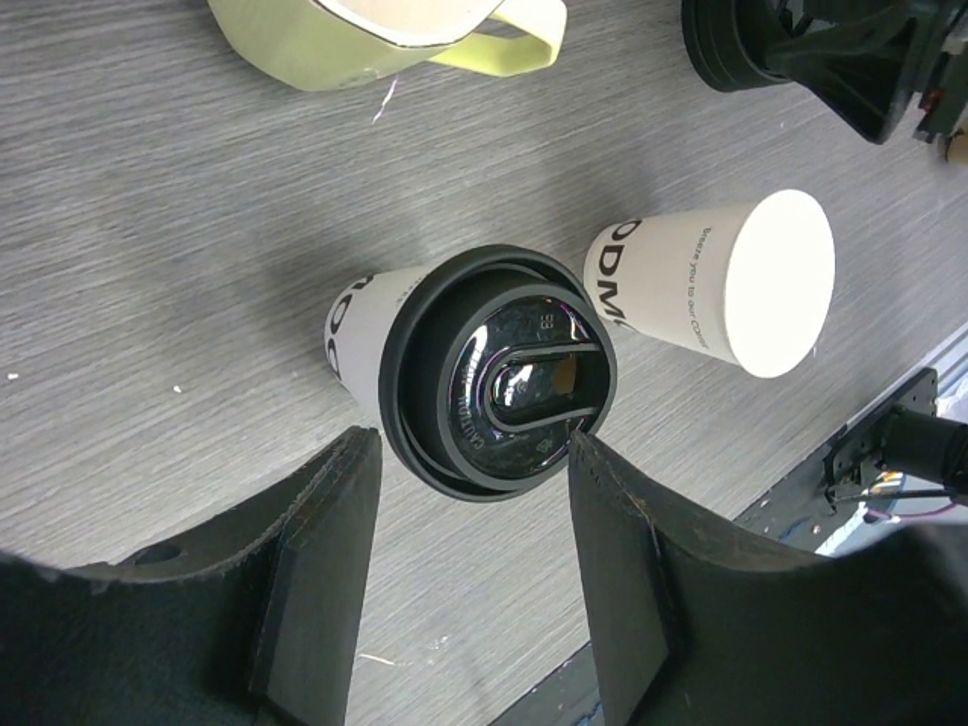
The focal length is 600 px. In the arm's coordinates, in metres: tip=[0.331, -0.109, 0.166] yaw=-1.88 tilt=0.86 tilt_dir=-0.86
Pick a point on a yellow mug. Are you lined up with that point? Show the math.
Yellow mug: at (310, 44)
Spot straight below the gripper: (403, 404)
Gap right in the picture ≈ -0.017 m
Gap up in the picture ≈ 0.108 m
Picture right, in the arm's axes = (cos(yaw), sin(yaw)) = (cos(-1.88), sin(-1.88)) = (-0.304, -0.953)
Picture up, in the arm's axes = (-sin(yaw), cos(yaw)) = (0.953, -0.304)
Move = gap right * picture right + gap up * picture up = -0.017 * (-0.304, -0.953) + 0.108 * (0.953, -0.304) = (0.108, -0.017) m
New position = tip + move = (0.331, -0.109) + (0.108, -0.017) = (0.439, -0.126) m
Length of the move = sqrt(0.108^2 + (-0.017)^2) = 0.109 m
Lined up (within 0.02 m)? 0.109 >= 0.02, so no
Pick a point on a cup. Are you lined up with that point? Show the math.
Cup: at (731, 283)
Spot straight below the gripper: (403, 404)
Gap right in the picture ≈ 0.157 m
Gap up in the picture ≈ 0.033 m
Picture right, in the arm's axes = (cos(yaw), sin(yaw)) = (cos(-1.88), sin(-1.88)) = (-0.304, -0.953)
Picture up, in the arm's axes = (-sin(yaw), cos(yaw)) = (0.953, -0.304)
Move = gap right * picture right + gap up * picture up = 0.157 * (-0.304, -0.953) + 0.033 * (0.953, -0.304) = (-0.016, -0.160) m
New position = tip + move = (0.331, -0.109) + (-0.016, -0.160) = (0.315, -0.269) m
Length of the move = sqrt((-0.016)^2 + (-0.160)^2) = 0.161 m
Lined up (within 0.02 m)? 0.161 >= 0.02, so no
